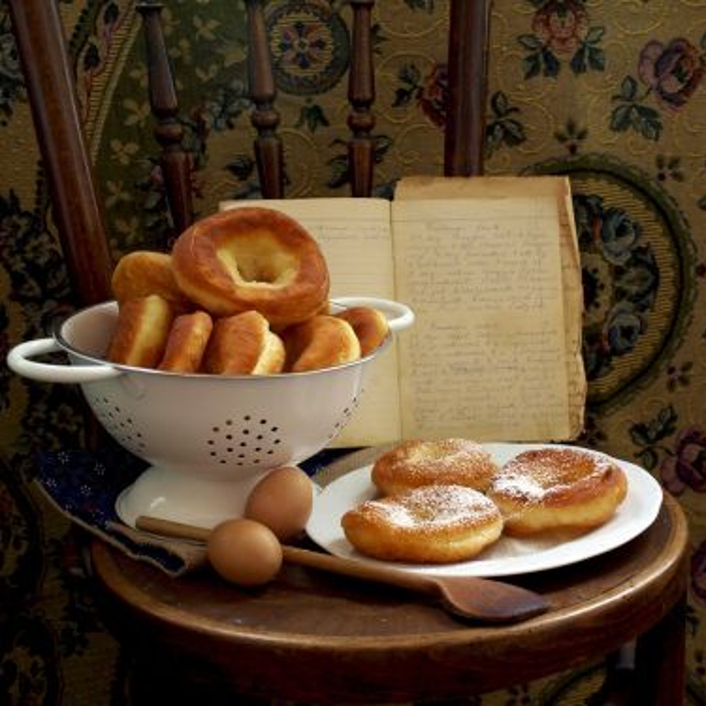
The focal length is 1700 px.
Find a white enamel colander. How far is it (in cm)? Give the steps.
Position in the image: (200, 415)
Edges: (8, 362), (343, 422)
Apparent size = √((343 - 8)² + (422 - 362)²) = 340 px
Physical size ≈ 22.7 cm
Distance = focal length × physical size / apparent size = 1700 × 22.7 / 340 = 113.5 cm
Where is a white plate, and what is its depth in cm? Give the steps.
Position in the image: (507, 546)
Edges: (307, 524), (650, 524)
Apparent size = 650 - 307 = 343 px
Physical size ≈ 23.4 cm
Distance = focal length × physical size / apparent size = 1700 × 23.4 / 343 = 116.0 cm
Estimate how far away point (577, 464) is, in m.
1.224
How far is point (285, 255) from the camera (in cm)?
118.4
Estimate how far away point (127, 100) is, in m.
1.499
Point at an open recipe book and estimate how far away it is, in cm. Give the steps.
Position in the image: (464, 305)
Edges: (396, 189), (546, 437)
Apparent size = √((546 - 396)² + (437 - 189)²) = 290 px
Physical size ≈ 23.8 cm
Distance = focal length × physical size / apparent size = 1700 × 23.8 / 290 = 139.5 cm
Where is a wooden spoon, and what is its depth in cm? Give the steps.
Position in the image: (426, 584)
Edges: (140, 520), (543, 610)
Apparent size = √((543 - 140)² + (610 - 520)²) = 413 px
Physical size ≈ 25.8 cm
Distance = focal length × physical size / apparent size = 1700 × 25.8 / 413 = 106.2 cm
